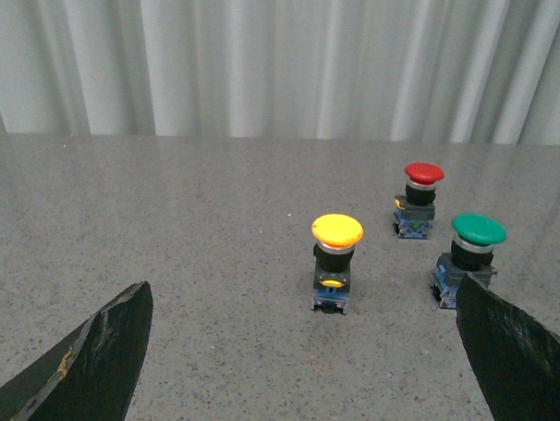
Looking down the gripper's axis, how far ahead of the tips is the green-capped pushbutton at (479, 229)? About 15.6 cm.
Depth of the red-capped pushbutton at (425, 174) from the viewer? Roughly 36.7 cm.
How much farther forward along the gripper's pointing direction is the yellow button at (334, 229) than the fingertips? Approx. 15.6 cm.
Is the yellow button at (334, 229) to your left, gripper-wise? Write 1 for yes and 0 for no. 0
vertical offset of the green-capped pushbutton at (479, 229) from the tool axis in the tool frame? Down 8.1 cm.
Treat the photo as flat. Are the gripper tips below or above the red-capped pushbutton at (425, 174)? Below.
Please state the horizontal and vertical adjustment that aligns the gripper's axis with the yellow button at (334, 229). Right 4.5 cm, down 8.0 cm.
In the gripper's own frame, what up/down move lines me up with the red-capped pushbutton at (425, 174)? Down 8.1 cm.
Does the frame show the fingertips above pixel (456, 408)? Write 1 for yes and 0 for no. 1.
